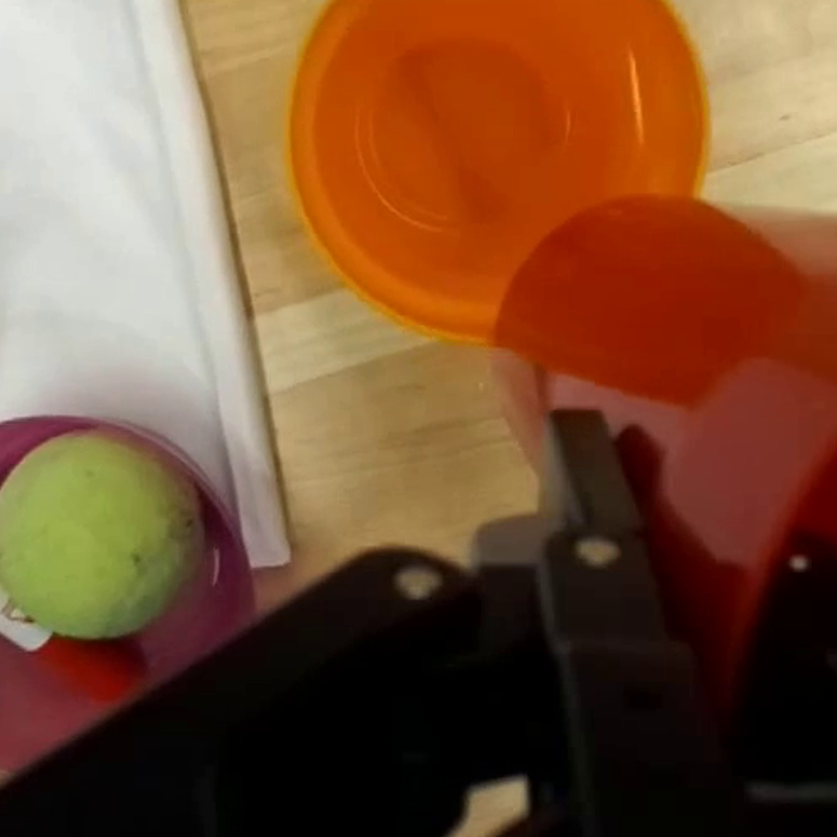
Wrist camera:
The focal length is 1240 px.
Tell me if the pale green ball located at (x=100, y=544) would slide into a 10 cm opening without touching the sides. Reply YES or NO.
YES
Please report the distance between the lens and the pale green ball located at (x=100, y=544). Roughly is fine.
36 cm
